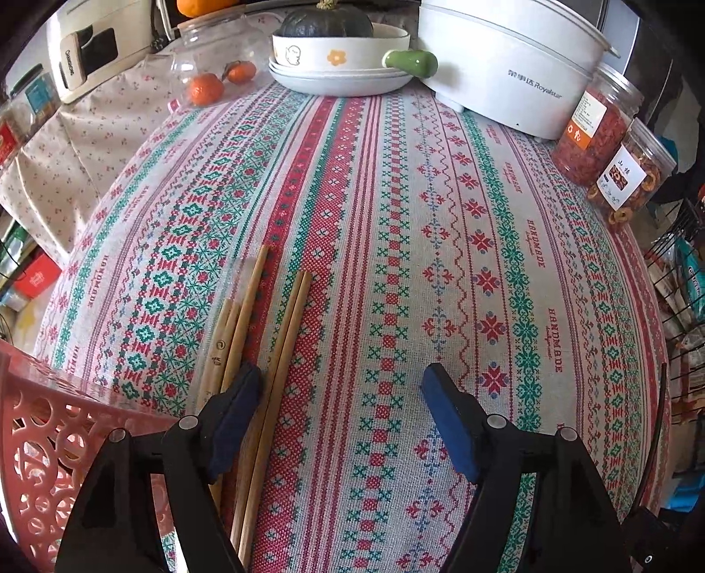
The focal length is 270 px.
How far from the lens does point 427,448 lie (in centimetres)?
10.5

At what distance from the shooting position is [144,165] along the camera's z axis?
191 millimetres

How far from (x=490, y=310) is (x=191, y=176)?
233 mm

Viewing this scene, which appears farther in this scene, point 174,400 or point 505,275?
point 505,275

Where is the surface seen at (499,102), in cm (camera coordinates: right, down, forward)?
(15.8, -19.9, 18.6)

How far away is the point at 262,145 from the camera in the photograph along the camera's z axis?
189 millimetres

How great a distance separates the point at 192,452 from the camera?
0.197 ft

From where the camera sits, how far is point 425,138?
0.658 feet

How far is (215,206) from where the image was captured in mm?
164

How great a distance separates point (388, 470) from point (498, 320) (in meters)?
0.097

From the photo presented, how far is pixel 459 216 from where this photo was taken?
0.532ft

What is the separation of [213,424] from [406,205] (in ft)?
0.522

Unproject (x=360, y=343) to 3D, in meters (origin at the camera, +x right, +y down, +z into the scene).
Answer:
(0.007, 0.022, 0.127)

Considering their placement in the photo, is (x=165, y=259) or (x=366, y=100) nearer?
(x=165, y=259)

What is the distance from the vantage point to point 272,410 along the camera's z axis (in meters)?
0.111

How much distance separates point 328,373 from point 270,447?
0.044 meters

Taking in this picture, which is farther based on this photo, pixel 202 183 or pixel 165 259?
pixel 202 183

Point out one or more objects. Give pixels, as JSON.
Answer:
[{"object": "dark green squash", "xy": [326, 22]}, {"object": "red plastic basket", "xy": [48, 432]}, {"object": "white cooker", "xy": [515, 66]}, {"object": "white bowl", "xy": [339, 53]}]
